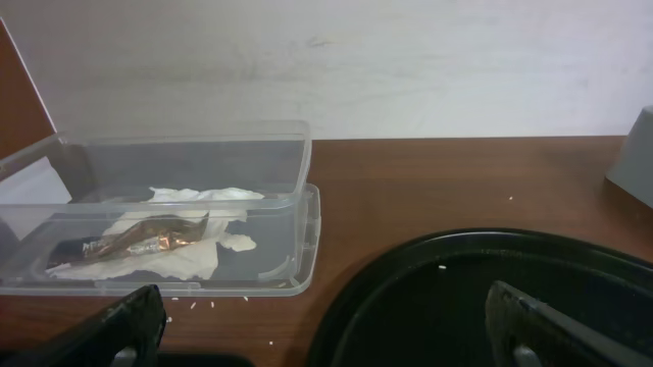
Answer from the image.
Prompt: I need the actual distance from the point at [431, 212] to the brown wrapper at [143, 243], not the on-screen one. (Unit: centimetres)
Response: 33.1 centimetres

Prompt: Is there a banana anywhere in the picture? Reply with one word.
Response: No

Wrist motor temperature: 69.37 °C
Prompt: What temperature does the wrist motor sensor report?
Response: The wrist motor sensor reports 69.37 °C.

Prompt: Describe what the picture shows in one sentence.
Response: A clear plastic container holding crumpled white paper and a shiny brown wrapper sits on a dark wooden table beside a large round black object, with dark gripper fingers at the bottom edge.

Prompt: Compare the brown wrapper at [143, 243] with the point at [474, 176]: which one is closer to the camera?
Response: the brown wrapper at [143, 243]

